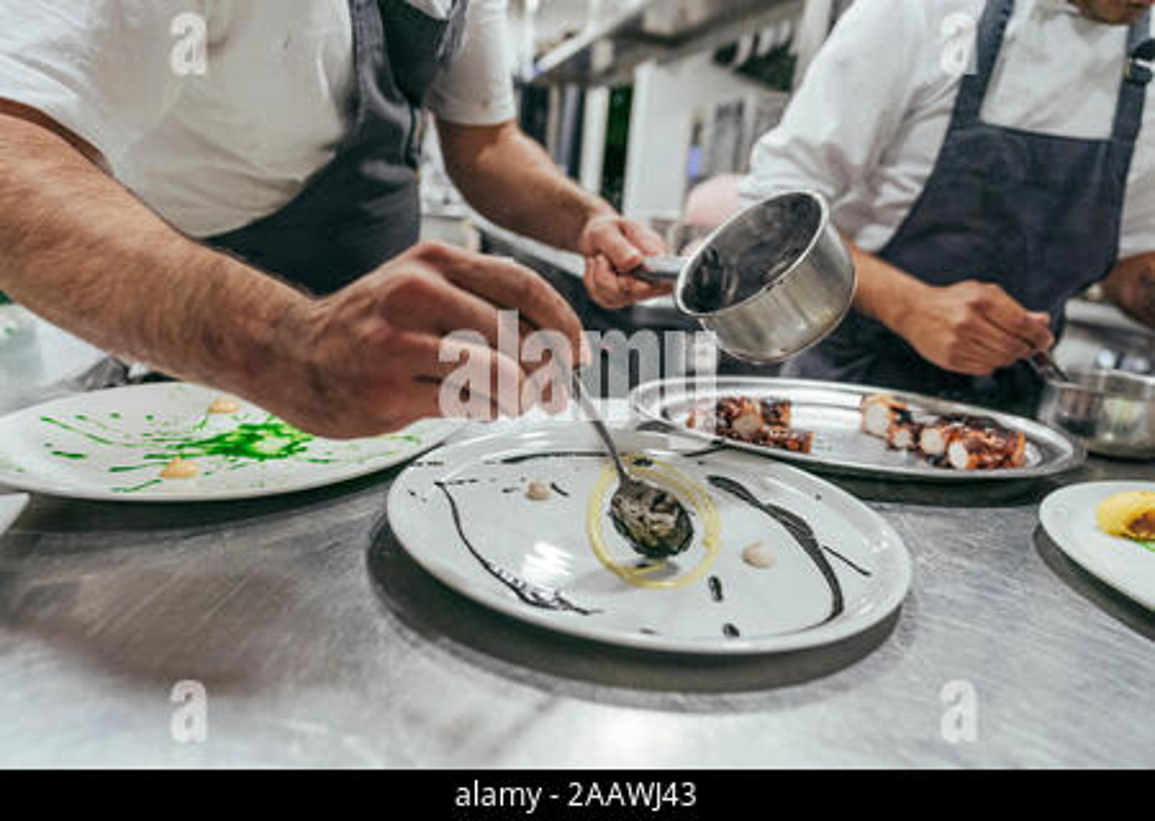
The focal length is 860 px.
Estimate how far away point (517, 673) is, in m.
0.375
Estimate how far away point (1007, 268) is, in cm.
89.9
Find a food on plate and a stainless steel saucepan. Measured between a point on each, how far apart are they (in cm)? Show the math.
Food on plate: at (943, 434), depth ≈ 64.7 cm
Stainless steel saucepan: at (766, 278), depth ≈ 59.6 cm
Difference across the image ≈ 18.1 cm
Depth difference = 64.7 - 59.6 = 5.1 cm
Distance = √(difference across the image² + depth difference²) = √(18.1² + 5.1²) = 18.8 cm
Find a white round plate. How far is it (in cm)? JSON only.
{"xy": [660, 599], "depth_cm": 42.4}
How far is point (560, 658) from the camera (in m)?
0.386
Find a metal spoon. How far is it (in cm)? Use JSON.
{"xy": [640, 499], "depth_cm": 48.0}
